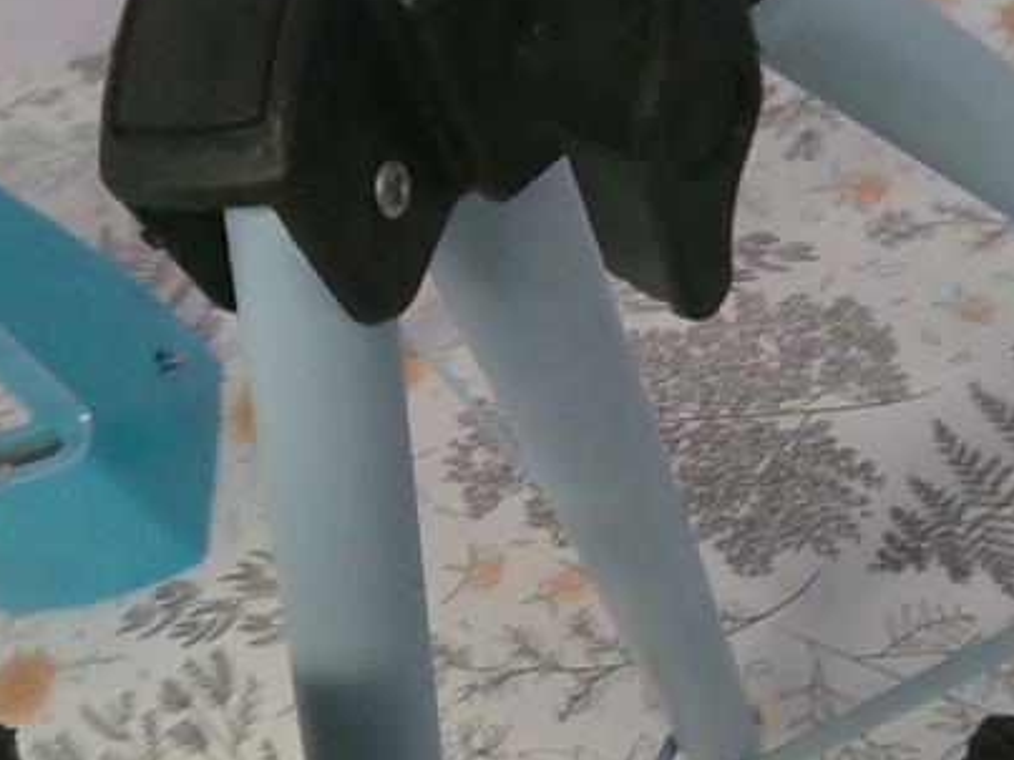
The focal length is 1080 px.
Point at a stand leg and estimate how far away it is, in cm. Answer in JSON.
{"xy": [325, 363], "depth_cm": 8.7}
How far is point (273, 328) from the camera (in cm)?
8.6
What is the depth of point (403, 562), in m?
0.099
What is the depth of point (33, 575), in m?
0.383
